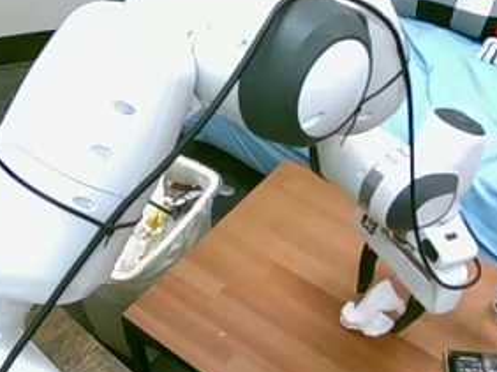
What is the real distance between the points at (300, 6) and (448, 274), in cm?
54.9
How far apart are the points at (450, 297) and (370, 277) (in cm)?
16.9
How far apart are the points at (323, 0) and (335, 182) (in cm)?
42.4
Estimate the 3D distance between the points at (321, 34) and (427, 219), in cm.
44.5
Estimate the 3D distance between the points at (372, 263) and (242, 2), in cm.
65.4
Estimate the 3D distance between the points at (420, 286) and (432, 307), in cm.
3.3
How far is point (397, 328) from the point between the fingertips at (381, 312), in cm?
5.1
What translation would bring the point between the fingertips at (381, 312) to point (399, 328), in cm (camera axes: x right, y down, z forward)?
1.4, 1.5, -5.0
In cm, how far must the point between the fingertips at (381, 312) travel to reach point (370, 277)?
5.6
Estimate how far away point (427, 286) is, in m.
0.915
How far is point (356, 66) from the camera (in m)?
0.447
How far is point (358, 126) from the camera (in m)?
0.625
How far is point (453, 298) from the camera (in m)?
0.903
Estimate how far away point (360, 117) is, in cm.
61.2
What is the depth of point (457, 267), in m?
0.890
